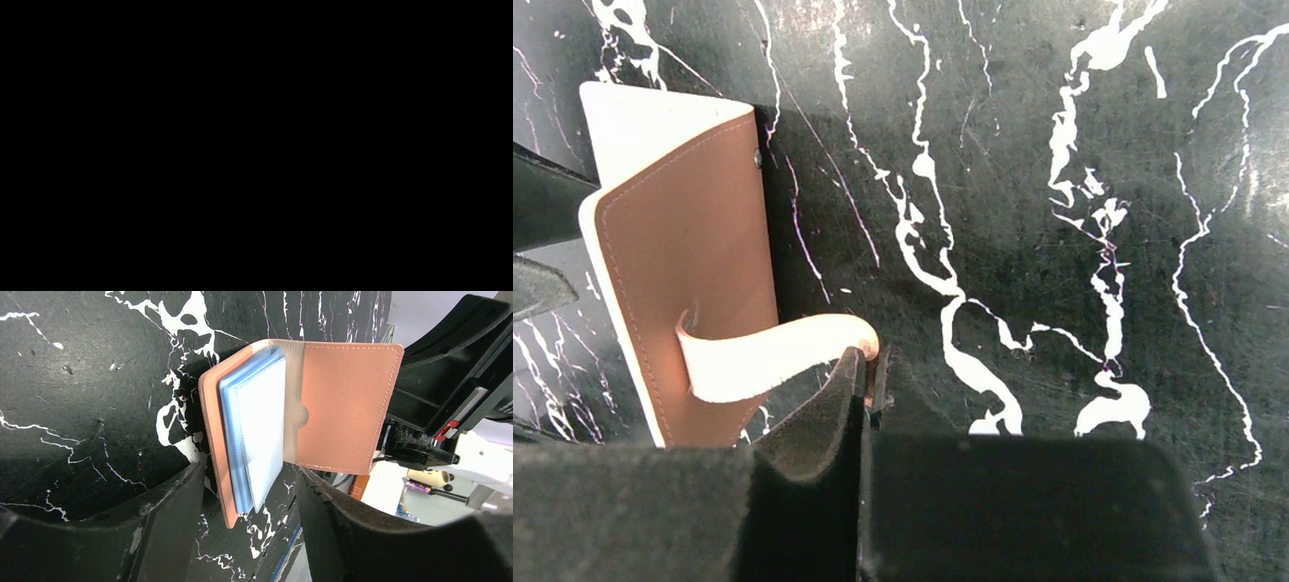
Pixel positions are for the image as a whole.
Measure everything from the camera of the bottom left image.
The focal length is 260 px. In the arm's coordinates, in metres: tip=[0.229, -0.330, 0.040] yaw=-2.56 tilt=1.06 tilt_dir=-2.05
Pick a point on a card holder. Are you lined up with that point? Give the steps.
Card holder: at (339, 406)
Spot straight below the gripper: (242, 468)
Gap right in the image ≈ 0.070 m
Gap up in the image ≈ 0.022 m
Image right, in the arm's axes = (cos(yaw), sin(yaw)) = (cos(-2.56), sin(-2.56)) = (-0.836, -0.549)
Image up, in the arm's axes = (-sin(yaw), cos(yaw)) = (0.549, -0.836)
Move = gap right · image right + gap up · image up = 0.070 · (-0.836, -0.549) + 0.022 · (0.549, -0.836) = (-0.046, -0.057) m
Target = tip + move = (0.229, -0.330) + (-0.046, -0.057) = (0.183, -0.387) m
Length of the move = √((-0.046)² + (-0.057)²) = 0.073 m
Lined up (within 0.02 m)? 0.073 ≥ 0.02, so no
